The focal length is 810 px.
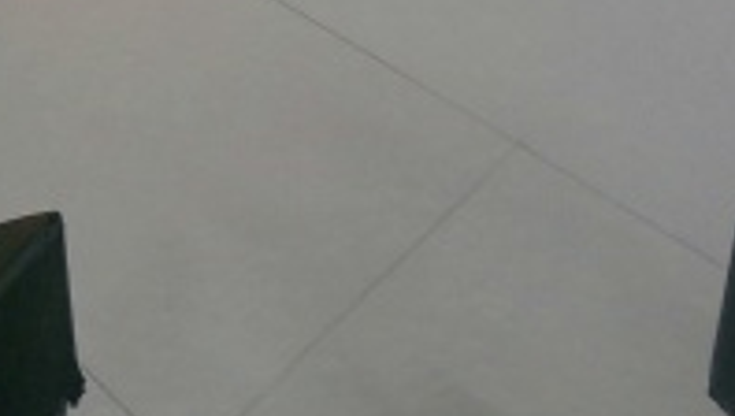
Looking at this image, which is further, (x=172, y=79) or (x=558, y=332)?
(x=172, y=79)

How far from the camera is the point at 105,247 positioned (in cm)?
14.9

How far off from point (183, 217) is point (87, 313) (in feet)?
0.086

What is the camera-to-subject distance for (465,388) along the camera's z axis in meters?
0.136

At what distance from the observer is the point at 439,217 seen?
0.157m

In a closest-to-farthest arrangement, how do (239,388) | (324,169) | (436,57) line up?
1. (239,388)
2. (324,169)
3. (436,57)

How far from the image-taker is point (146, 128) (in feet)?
0.551

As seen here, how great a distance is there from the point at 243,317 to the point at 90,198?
0.041 metres

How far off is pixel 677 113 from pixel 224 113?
0.097 meters

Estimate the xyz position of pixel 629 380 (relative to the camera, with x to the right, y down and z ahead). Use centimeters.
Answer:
(4.4, 2.9, 13.8)

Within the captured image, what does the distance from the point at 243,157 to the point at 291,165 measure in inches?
0.40

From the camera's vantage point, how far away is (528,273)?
150 millimetres

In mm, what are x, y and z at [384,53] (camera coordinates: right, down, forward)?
(4, -35, 185)

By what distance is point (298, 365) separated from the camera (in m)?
0.137

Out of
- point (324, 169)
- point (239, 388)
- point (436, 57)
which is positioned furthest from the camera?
point (436, 57)

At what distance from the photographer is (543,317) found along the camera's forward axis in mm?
145

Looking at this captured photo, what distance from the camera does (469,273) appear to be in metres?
0.150

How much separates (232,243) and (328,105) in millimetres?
40

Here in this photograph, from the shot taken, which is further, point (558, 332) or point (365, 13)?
point (365, 13)

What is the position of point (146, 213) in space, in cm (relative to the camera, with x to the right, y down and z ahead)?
(-4.3, 0.1, 15.5)

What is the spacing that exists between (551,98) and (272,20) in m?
0.066

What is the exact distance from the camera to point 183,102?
0.568 ft

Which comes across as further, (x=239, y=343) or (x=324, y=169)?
(x=324, y=169)
